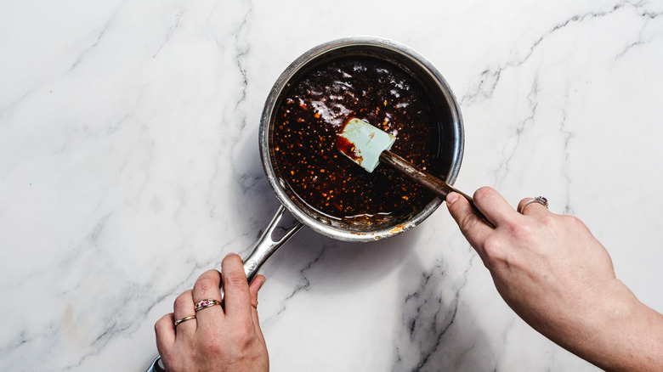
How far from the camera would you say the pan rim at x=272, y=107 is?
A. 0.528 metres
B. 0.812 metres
A
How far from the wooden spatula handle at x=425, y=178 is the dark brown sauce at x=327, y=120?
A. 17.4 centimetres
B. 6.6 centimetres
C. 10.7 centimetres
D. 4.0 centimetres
C
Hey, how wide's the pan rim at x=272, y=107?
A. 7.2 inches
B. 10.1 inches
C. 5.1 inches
A
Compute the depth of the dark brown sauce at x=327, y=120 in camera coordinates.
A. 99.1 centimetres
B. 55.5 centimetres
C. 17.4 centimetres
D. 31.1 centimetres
B
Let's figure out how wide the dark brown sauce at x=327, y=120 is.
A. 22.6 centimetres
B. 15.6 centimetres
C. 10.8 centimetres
B
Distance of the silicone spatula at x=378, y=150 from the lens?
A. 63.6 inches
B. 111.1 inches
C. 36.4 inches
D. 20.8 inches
D
